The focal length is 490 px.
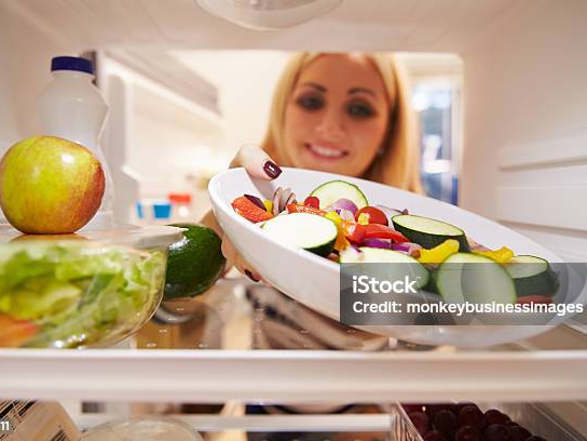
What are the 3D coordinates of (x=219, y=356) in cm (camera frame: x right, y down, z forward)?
(-6, 11, 41)

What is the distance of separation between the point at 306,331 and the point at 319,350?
121 millimetres

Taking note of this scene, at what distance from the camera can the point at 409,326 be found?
437mm

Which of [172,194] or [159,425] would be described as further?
[172,194]

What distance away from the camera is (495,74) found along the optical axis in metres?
0.91

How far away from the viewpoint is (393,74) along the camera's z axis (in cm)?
156

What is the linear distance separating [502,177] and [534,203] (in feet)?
0.39

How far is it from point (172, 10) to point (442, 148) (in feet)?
8.55

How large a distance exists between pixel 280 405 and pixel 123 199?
690 mm

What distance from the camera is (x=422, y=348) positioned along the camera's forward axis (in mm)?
460

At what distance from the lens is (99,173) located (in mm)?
570

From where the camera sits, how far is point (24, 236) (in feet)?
1.64

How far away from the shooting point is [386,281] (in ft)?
1.45

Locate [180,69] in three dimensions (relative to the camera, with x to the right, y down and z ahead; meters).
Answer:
(-0.47, -0.63, 2.04)

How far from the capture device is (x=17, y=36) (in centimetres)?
75

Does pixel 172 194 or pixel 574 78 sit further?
pixel 172 194

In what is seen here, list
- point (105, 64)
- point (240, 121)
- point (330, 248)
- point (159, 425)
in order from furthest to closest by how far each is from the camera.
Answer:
point (240, 121), point (105, 64), point (159, 425), point (330, 248)

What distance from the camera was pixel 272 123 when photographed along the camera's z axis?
161 centimetres

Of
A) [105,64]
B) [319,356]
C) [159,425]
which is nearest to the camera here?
[319,356]

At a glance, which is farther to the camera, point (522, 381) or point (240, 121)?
point (240, 121)

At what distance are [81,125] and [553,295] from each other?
685mm

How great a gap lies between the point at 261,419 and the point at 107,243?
1.52 feet

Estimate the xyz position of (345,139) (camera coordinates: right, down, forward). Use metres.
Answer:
(0.16, -0.24, 1.47)
